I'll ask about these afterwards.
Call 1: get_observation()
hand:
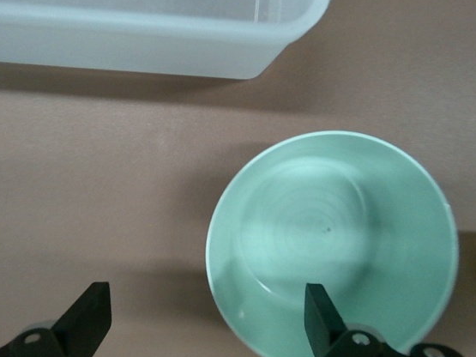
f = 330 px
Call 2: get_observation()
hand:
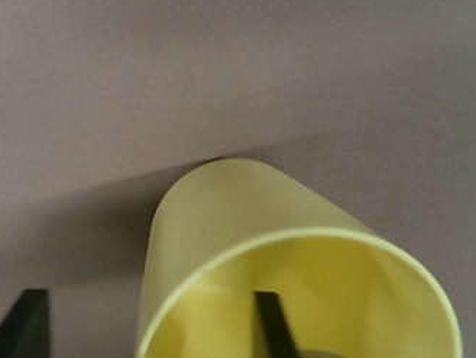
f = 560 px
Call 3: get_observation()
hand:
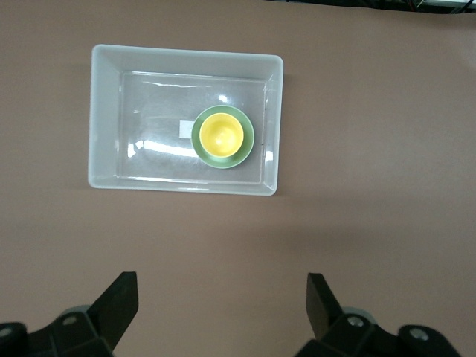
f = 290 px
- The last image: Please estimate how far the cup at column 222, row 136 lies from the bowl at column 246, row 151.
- Around 0.055 m
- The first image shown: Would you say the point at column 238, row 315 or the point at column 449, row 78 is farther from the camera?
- The point at column 449, row 78
